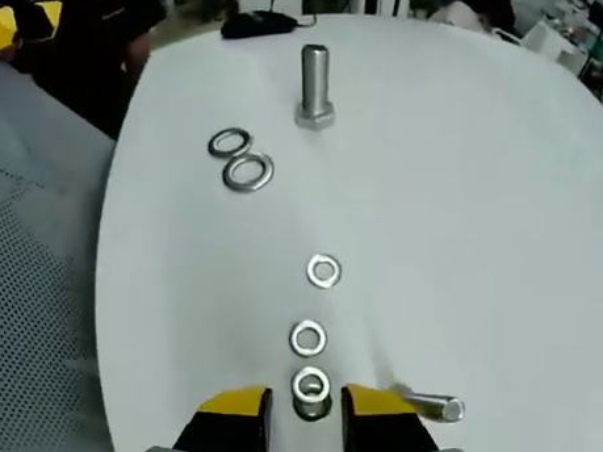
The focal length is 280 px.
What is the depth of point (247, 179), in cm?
18.4
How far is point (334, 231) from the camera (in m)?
0.17
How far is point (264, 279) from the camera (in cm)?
15.5
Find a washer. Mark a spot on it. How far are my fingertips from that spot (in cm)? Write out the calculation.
Where the fingertips would meet: at (316, 377), depth ≈ 12.8 cm
Washer: at (308, 325), depth ≈ 14.3 cm
Forward = object depth - fingertip depth = 14.3 - 12.8 = 1.5 cm
Right of the fingertips ≈ -0.3 cm
Down from the fingertips ≈ -2.3 cm
Total distance = √(forward² + right² + down²) = √(1.5² + (-0.3)² + (-2.3)²) = 2.8 cm
